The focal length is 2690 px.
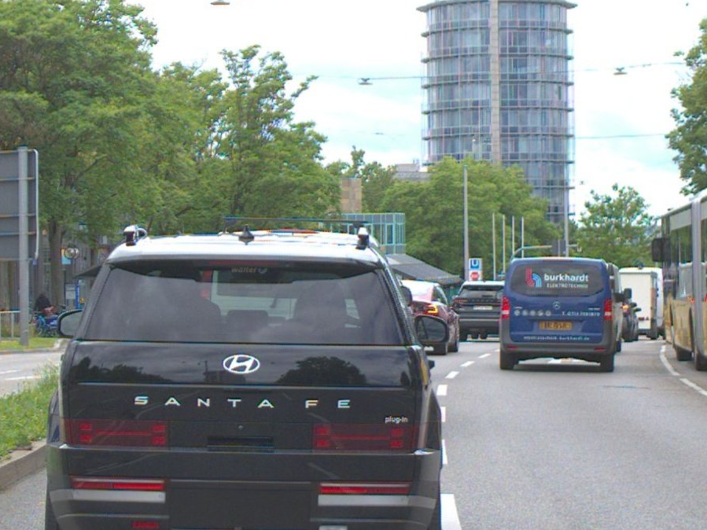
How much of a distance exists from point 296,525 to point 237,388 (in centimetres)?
66

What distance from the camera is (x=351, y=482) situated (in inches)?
456

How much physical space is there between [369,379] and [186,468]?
88 cm

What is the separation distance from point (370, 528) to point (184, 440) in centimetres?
89

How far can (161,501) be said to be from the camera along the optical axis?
11.6 metres

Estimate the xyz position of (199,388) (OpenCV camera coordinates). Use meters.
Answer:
(-0.66, 0.53, 11.57)

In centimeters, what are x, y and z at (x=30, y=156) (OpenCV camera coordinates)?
(-900, -302, 7473)

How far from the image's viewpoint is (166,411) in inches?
457

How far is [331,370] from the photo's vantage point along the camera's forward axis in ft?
37.9

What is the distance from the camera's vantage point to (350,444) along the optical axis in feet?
38.2

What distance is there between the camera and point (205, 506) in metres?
11.7

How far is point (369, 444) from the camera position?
38.3 feet

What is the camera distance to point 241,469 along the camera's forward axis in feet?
37.5

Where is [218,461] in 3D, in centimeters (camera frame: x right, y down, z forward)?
(-58, 84, 1159)

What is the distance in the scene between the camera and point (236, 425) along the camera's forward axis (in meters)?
11.6
